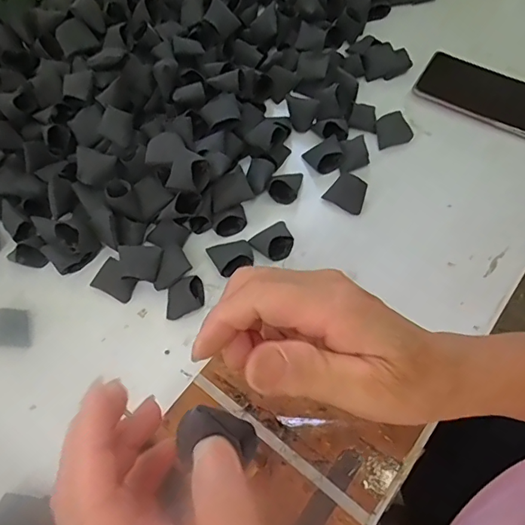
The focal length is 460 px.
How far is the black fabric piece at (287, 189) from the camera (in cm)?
49.5
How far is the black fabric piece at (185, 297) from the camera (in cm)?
44.3
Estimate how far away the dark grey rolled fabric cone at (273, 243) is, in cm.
46.7
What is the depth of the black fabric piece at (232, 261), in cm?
46.1
